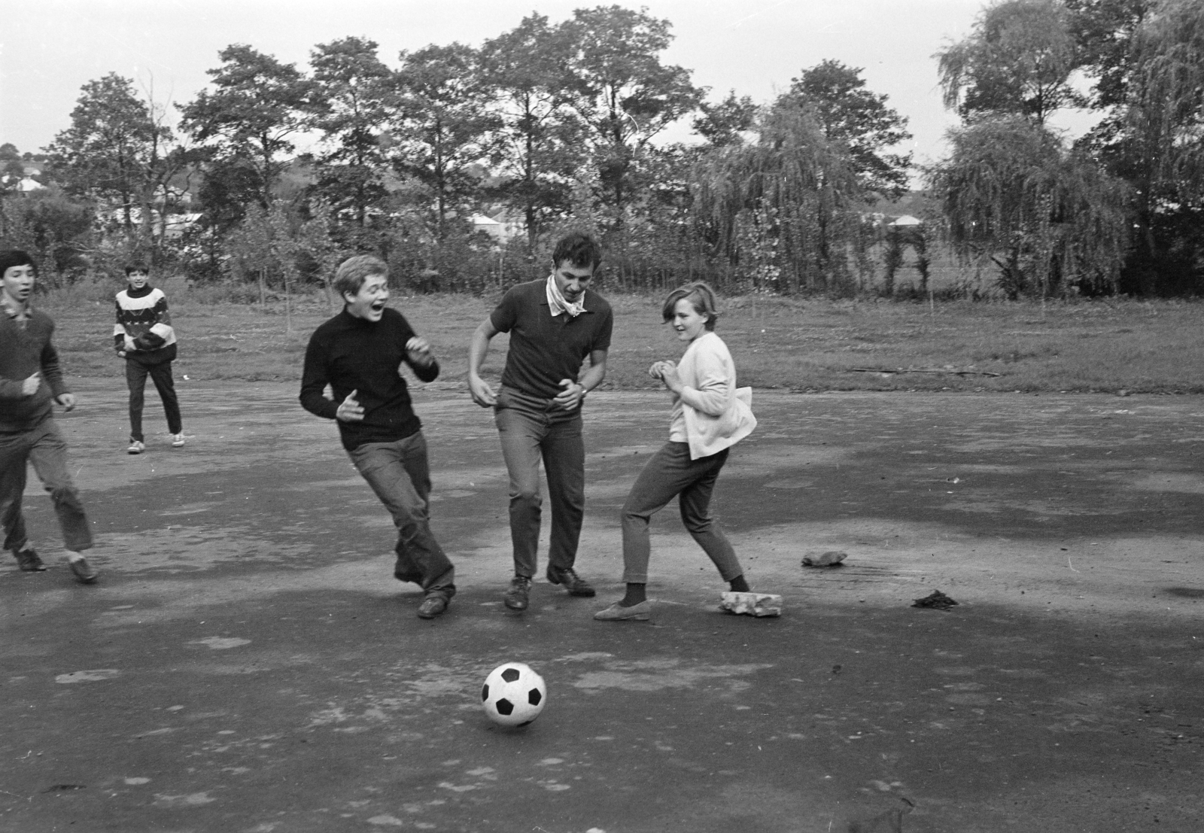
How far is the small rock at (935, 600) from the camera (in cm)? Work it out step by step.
Opposite edges: (914, 600), (958, 604)
Physical size ≈ 23.1 cm
Size in the image = √((958 - 914)² + (604 - 600)²) = 44 px
Focal length ≈ 1290 px
Distance from the camera = focal length · physical size / size in the image = 1290 · 23.1 / 44 = 677.3 cm
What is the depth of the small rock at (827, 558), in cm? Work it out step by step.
Opposite edges: (801, 562), (847, 556)
Physical size ≈ 27.7 cm
Size in the image = √((847 - 801)² + (562 - 556)²) = 46 px
Distance from the camera = focal length · physical size / size in the image = 1290 · 27.7 / 46 = 776.8 cm
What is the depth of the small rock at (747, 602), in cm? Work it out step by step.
Opposite edges: (721, 600), (781, 607)
Physical size ≈ 31.0 cm
Size in the image = √((781 - 721)² + (607 - 600)²) = 60 px
Distance from the camera = focal length · physical size / size in the image = 1290 · 31.0 / 60 = 666.5 cm
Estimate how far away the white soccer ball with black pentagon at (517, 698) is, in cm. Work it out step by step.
Opposite edges: (481, 692), (546, 692)
Physical size ≈ 24.9 cm
Size in the image = 546 - 481 = 65 px
Distance from the camera = focal length · physical size / size in the image = 1290 · 24.9 / 65 = 494.2 cm
